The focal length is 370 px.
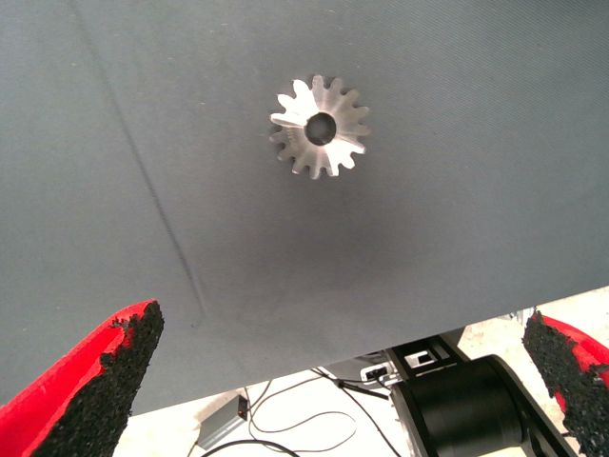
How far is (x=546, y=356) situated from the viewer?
89 mm

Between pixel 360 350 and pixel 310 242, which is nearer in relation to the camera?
pixel 310 242

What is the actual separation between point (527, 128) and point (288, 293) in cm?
19.1

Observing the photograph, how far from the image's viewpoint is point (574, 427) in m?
0.078

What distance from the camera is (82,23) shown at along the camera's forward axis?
186 mm

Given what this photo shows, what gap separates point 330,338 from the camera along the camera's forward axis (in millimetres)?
280

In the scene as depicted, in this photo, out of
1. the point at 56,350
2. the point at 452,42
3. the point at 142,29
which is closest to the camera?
the point at 142,29

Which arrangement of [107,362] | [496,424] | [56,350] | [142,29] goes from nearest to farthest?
[107,362]
[142,29]
[56,350]
[496,424]

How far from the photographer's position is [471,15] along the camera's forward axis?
8.14 inches

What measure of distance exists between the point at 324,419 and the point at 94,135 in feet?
5.265

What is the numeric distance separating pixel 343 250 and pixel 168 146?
0.419 ft

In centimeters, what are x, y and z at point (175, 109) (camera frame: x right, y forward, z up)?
(-7.6, 20.7, 6.9)

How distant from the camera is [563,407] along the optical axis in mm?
82

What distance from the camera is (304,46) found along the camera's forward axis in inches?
7.98

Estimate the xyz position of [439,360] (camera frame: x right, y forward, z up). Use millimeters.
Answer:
(243, 700, -240)

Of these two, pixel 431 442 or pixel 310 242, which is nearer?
pixel 310 242

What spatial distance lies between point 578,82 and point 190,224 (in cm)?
25.7

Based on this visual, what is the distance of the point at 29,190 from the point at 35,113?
0.148ft

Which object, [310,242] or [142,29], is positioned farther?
[310,242]

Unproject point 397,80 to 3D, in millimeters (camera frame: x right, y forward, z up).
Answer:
(50, 215, 89)

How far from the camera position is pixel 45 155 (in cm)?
20.7

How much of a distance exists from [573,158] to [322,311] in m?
0.201

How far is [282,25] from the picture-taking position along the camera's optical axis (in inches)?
7.77
